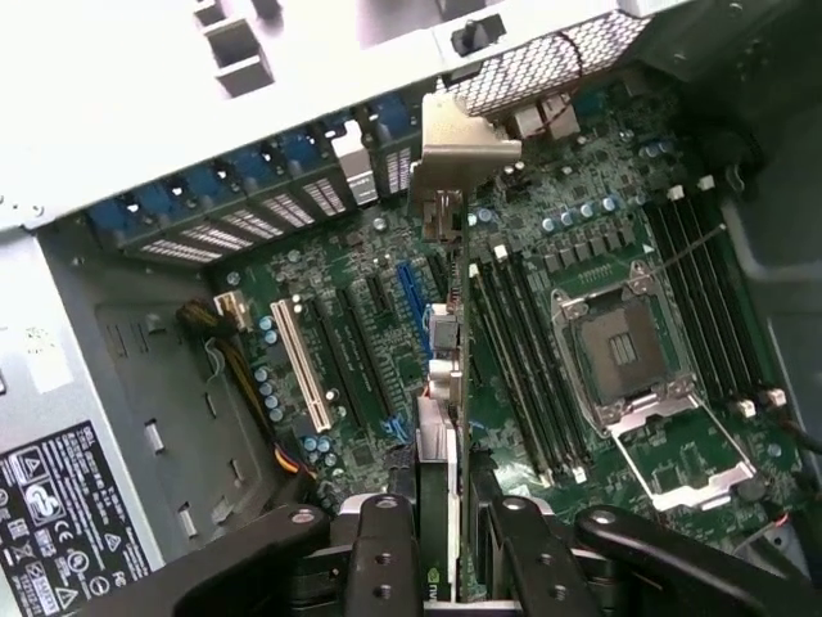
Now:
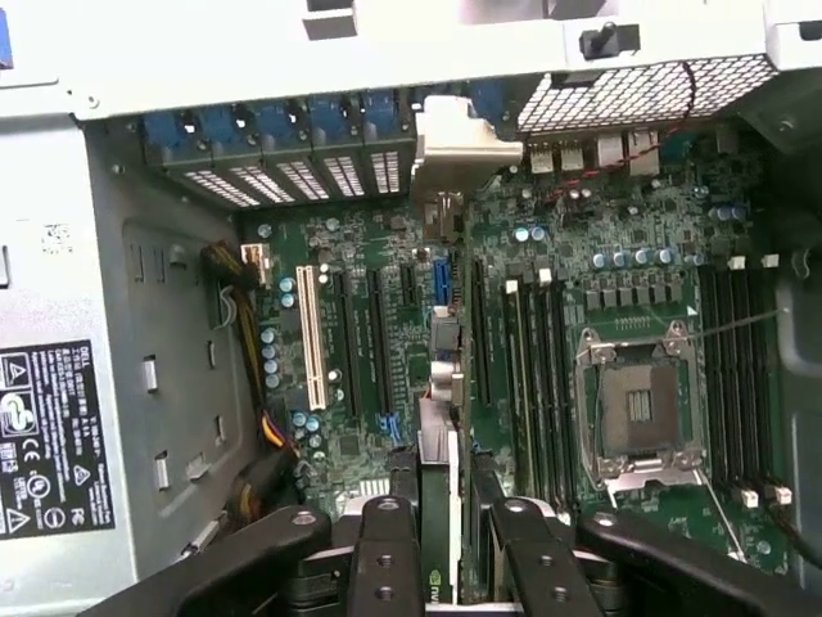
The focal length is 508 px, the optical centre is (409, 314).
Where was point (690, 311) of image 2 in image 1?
[646, 249]
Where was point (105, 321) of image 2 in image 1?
[99, 400]
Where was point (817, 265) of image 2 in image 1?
[750, 176]
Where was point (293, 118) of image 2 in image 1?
[223, 175]
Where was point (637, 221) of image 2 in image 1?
[575, 179]
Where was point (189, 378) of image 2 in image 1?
[194, 432]
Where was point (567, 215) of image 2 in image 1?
[508, 190]
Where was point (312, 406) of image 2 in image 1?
[319, 429]
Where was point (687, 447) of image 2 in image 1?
[678, 376]
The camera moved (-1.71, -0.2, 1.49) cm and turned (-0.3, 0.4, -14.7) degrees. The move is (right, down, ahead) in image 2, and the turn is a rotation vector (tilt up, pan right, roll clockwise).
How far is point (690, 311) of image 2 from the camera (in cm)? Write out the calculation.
Match in image 1: (646, 249)
Lens distortion: small
Corrected for the turn = (646, 249) rotated by (0.3, -0.4, 14.7) degrees = (651, 308)
Disparity in x = 651 − 690 = -39 px
Pixels from centre = 651 − 409 = 242 px
Depth = (focal length × move right − pixels from centre × move ahead) / disparity = (508 × (-1.71) − 242 × 1.49) / (-39) = (-868.68 − 360.58) / (-39) = -1229.26 / (-39) = 31.5 cm
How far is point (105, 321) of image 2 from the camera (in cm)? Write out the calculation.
Match in image 1: (99, 400)
Lens distortion: small
Corrected for the turn = (99, 400) rotated by (0.3, -0.4, 14.7) degrees = (83, 315)
Disparity in x = 83 − 105 = -22 px
Pixels from centre = 83 − 409 = -326 px
Depth = (focal length × move right − pixels from centre × move ahead) / disparity = (508 × (-1.71) − (-326) × 1.49) / (-22) = (-868.68 − (-485.74)) / (-22) = -382.94 / (-22) = 17.4 cm
